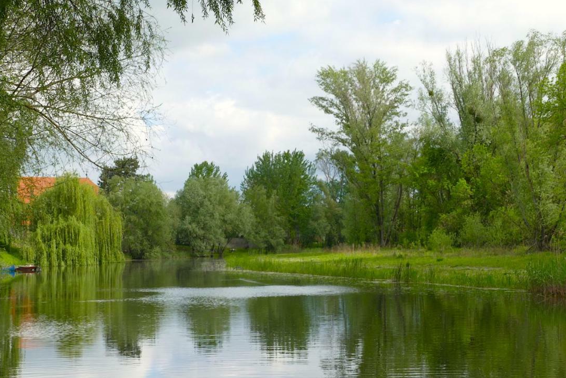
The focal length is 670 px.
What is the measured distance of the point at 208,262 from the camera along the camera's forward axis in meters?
48.9

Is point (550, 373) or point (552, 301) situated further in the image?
point (552, 301)

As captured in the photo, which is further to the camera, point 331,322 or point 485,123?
point 485,123

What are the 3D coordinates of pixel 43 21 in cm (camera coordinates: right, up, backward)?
(-301, 210, -835)

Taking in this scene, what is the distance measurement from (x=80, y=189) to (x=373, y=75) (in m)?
19.5

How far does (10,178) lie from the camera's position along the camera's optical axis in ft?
32.5

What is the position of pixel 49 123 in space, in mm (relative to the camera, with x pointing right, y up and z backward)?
(-3240, 904, -9246)

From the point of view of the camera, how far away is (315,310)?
16.7 metres

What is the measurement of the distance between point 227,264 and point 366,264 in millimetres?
11797

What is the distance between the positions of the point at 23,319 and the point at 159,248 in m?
40.2

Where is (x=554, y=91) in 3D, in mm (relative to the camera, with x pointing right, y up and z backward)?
(10209, 3663, -25493)

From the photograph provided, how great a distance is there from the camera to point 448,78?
3907cm

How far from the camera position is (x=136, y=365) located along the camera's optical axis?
10079 millimetres

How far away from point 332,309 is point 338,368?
7014 millimetres

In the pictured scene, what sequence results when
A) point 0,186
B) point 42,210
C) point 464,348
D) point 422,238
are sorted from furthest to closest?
point 422,238, point 42,210, point 464,348, point 0,186

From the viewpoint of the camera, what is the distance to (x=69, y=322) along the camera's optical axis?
49.7 ft

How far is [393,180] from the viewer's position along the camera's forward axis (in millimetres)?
41379

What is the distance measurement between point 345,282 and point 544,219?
9366mm

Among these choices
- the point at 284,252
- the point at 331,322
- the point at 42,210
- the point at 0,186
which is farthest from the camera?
the point at 284,252

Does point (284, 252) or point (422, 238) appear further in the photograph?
point (284, 252)

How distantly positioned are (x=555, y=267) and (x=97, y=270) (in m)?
26.6

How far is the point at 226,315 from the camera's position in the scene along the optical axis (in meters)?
16.2

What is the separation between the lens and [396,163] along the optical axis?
134ft
